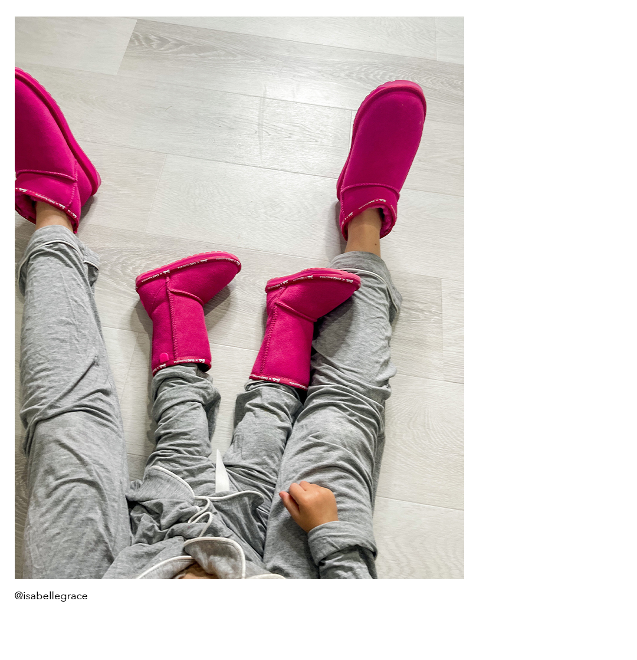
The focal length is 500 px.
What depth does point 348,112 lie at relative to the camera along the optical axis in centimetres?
106

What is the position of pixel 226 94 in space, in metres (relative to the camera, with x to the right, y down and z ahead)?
(-0.19, -0.50, 1.07)

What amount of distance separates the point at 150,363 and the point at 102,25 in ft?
2.62

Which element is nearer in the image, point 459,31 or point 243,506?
point 243,506

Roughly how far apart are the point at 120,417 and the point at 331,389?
32 cm

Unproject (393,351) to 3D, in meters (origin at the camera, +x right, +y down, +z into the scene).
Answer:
(0.13, 0.04, 0.90)

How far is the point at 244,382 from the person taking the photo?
85 centimetres

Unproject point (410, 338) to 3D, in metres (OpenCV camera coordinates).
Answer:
(0.17, 0.01, 0.91)

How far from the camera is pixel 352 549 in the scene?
63cm

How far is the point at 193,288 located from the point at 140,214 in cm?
23

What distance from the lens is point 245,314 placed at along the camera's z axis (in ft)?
2.97

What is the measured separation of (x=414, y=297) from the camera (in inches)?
37.0

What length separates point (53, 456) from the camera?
64 centimetres

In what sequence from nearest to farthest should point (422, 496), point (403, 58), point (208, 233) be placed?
point (422, 496), point (208, 233), point (403, 58)

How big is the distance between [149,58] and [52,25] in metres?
0.23

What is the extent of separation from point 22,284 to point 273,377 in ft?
1.48

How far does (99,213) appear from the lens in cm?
96

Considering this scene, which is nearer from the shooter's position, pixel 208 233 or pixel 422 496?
pixel 422 496

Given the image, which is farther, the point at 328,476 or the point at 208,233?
the point at 208,233

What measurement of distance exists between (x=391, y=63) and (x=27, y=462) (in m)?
1.06

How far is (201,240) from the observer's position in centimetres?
95

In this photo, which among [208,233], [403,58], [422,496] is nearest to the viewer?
[422,496]

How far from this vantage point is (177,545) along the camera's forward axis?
2.01ft
